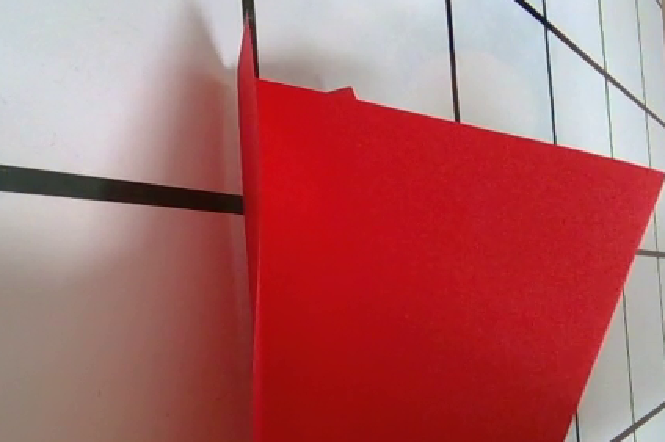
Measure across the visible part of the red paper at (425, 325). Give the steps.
Physical span: about 6.7 cm
Opposite edges: (251, 259), (582, 386)
Span in the image = sqrt((582 - 251)^2 + (386 - 259)^2) = 355 px
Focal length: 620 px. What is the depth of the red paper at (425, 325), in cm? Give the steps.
Depth = focal length * physical span / span in the image = 620 * 6.7 / 355 = 11.7 cm
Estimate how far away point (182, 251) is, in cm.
11.6
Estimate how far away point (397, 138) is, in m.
0.11
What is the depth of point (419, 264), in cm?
11.3
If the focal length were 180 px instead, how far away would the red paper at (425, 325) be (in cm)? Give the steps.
Depth = focal length * physical span / span in the image = 180 * 6.7 / 355 = 3.4 cm
